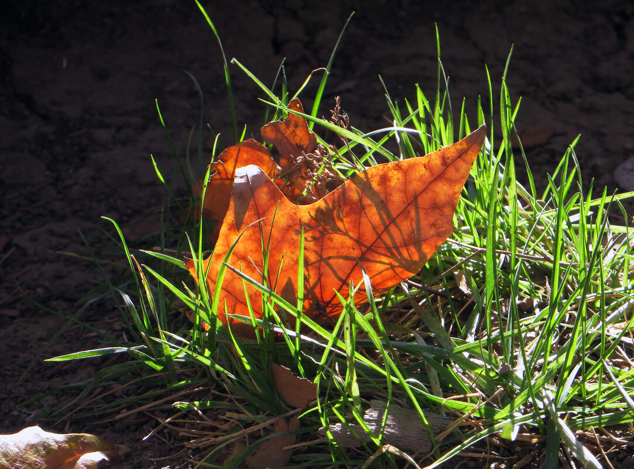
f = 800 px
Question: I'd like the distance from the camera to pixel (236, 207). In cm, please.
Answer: It's 32.9 centimetres away.

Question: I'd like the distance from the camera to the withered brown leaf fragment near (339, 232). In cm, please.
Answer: It's 33.3 centimetres away.

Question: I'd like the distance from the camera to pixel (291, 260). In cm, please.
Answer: It's 33.7 centimetres away.

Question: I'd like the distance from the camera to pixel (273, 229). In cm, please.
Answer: It's 33.4 centimetres away.

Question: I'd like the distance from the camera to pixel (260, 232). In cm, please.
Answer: It's 33.6 centimetres away.

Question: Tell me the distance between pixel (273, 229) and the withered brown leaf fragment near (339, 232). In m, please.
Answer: roughly 0.028 metres

